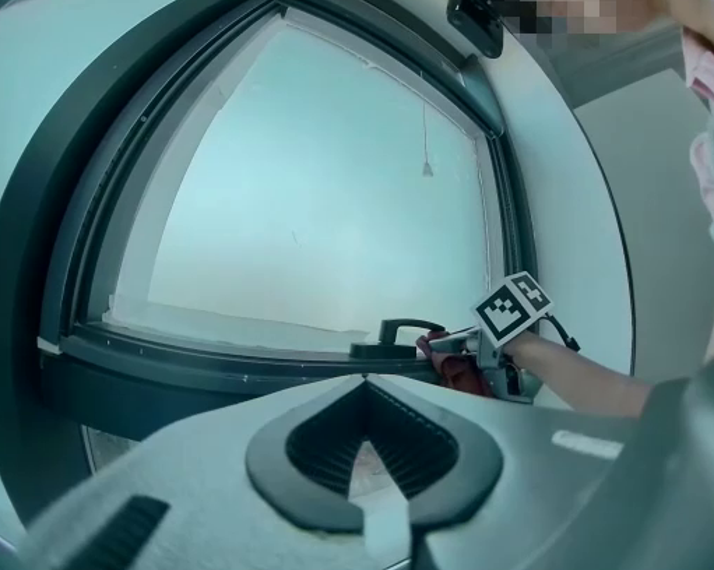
<question>Work out how far the cloth seen at column 456, row 369 is from the camera's viewpoint.</question>
<answer>The depth is 29.8 cm.</answer>
<question>Which of these two is further from the camera: point column 268, row 178, point column 377, row 267?</question>
<answer>Point column 377, row 267, by depth.</answer>
<question>Does point column 512, row 386 appear closer to the camera than point column 284, row 123 in this picture? Answer yes or no.</question>
<answer>yes</answer>
<question>How far off is point column 320, row 331 from whoever took this picture?</question>
<answer>Looks like 30.0 cm.</answer>
<question>How distant is the cloth seen at column 456, row 369 from point column 320, row 331?</question>
<answer>Around 21.4 cm, point to point.</answer>
<question>Quick one: depth of point column 418, row 267?</question>
<answer>Roughly 41.0 cm.</answer>
